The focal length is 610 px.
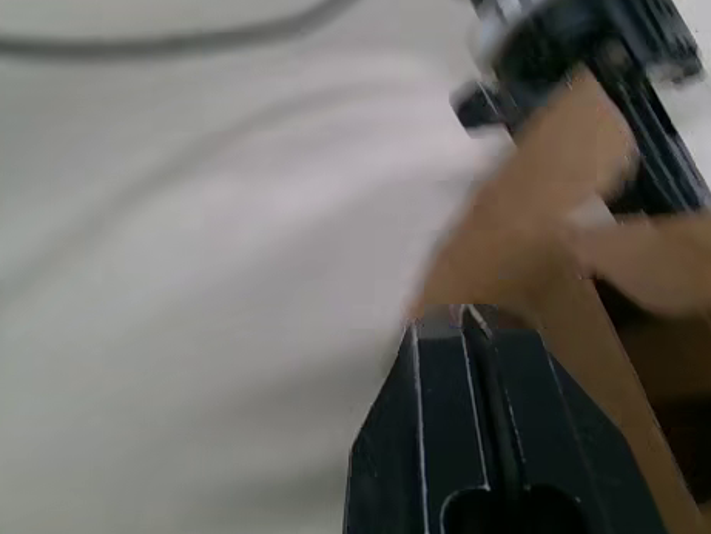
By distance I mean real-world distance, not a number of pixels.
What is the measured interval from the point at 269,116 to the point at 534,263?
0.526 feet

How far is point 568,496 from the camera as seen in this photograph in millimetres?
57

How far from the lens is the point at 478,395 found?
0.222 feet

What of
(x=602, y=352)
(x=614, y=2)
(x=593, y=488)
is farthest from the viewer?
(x=614, y=2)

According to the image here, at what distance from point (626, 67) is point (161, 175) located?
15.8 centimetres

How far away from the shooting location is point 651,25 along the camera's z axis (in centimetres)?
18.2

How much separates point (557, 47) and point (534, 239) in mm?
105

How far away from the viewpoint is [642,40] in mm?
181

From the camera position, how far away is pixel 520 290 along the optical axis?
108 millimetres

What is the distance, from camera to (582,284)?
0.343ft

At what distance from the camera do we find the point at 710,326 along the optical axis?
109 millimetres

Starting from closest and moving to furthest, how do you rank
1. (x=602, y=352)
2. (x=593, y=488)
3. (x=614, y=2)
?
(x=593, y=488)
(x=602, y=352)
(x=614, y=2)

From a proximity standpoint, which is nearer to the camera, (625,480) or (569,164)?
(625,480)

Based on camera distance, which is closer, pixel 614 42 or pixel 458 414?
pixel 458 414

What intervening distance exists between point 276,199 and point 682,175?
0.449 feet

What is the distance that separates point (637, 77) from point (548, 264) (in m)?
0.110

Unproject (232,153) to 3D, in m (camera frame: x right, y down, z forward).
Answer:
(-0.045, -0.042, 0.233)

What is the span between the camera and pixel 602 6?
18.2 centimetres

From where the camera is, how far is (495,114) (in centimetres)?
21.2

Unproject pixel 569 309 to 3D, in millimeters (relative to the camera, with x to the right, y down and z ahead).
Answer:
(37, 7, 103)

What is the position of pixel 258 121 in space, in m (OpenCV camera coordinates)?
(-0.037, -0.056, 0.241)

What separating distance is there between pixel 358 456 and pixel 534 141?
0.073 metres
